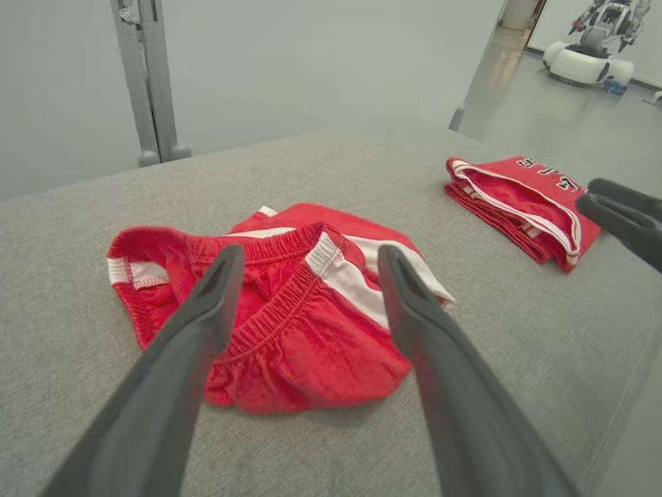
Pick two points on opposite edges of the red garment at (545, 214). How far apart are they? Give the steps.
True size ≈ 14.7 cm
Edges: (479, 164), (589, 247)
Size in pixels = √((589 − 479)² + (247 − 164)²) = 138 px
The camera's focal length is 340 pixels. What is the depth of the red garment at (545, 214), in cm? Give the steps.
Distance from the camera = focal length × true size / size in pixels = 340 × 14.7 / 138 = 36.2 cm
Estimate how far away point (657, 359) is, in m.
0.289
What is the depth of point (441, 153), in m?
0.508
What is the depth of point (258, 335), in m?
0.187
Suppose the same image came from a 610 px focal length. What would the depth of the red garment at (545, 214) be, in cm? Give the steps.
Distance from the camera = focal length × true size / size in pixels = 610 × 14.7 / 138 = 65.0 cm
